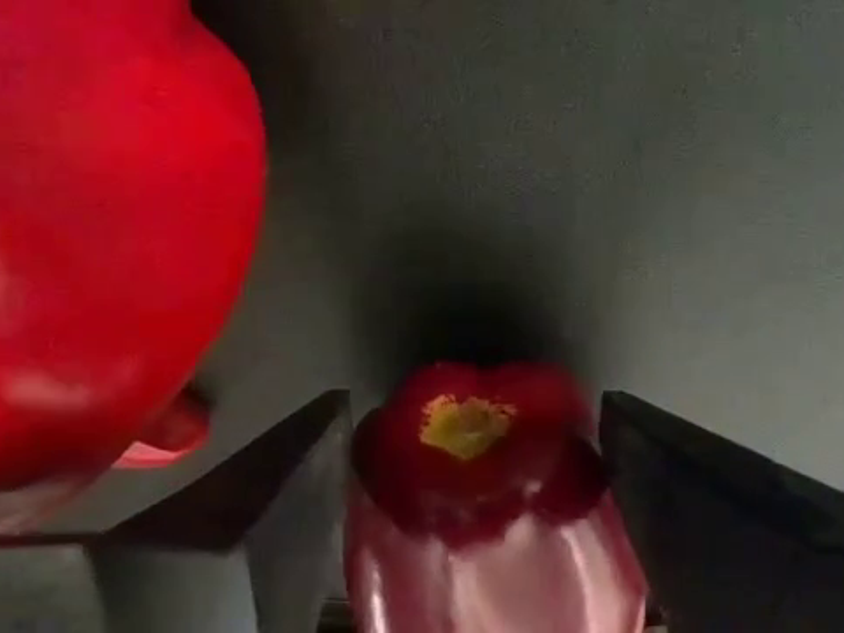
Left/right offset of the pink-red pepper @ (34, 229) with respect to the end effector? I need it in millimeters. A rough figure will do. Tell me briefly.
Should be 45 millimeters to the left.
